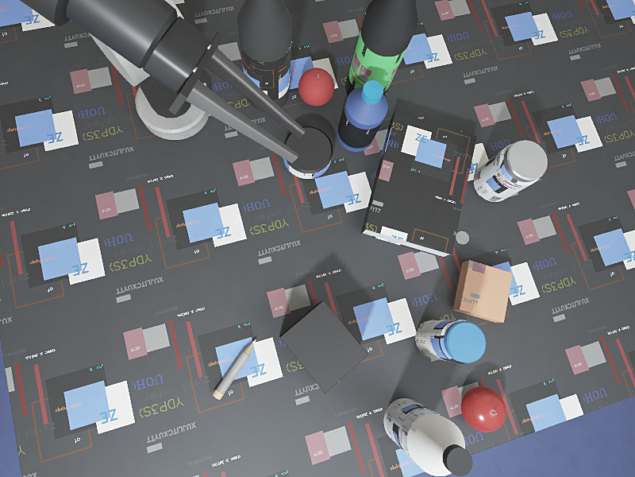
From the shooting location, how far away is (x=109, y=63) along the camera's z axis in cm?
75.7

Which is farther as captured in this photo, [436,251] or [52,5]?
[436,251]

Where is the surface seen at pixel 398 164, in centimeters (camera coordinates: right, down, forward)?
(13.7, -12.5, 73.1)

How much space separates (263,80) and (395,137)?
0.794 ft

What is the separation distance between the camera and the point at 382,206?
28.11 inches

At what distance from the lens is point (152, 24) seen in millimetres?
293

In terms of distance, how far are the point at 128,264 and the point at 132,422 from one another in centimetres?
24.1

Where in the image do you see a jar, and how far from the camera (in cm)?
(510,171), 66.2 cm

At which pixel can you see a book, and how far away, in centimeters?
(420, 185), 72.7 centimeters

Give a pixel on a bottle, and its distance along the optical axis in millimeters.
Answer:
(362, 116), 656 millimeters

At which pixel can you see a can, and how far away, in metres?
(309,153), 0.721 metres

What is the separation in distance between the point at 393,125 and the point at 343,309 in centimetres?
32.8

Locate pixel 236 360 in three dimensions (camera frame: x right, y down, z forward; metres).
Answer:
(-0.127, 0.190, 0.668)

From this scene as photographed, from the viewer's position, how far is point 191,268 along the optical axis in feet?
2.297

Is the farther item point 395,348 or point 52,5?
point 395,348

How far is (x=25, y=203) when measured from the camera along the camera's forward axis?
2.283 ft

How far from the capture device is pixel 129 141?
73.3cm

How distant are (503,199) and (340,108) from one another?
33.2 centimetres

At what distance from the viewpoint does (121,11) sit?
0.285 m

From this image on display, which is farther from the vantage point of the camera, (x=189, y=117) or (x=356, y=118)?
(x=189, y=117)

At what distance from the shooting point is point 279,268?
0.713 m
